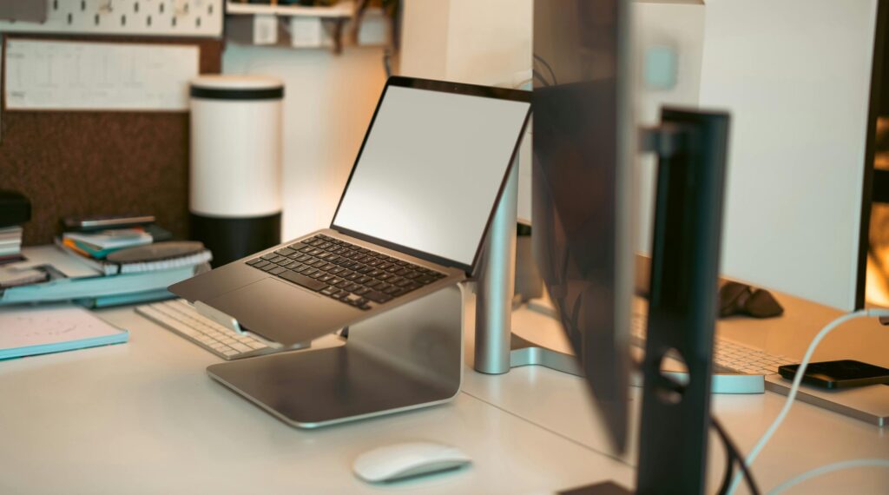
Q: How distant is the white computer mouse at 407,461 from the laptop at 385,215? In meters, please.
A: 0.341 m
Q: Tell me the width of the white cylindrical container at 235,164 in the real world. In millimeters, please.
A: 123 mm
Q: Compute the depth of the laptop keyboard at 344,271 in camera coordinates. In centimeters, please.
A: 148.4 cm
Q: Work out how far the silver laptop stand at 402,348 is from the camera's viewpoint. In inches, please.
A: 60.0 in
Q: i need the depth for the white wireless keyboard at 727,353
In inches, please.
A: 63.6 in
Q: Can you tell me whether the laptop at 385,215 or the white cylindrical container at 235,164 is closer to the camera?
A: the laptop
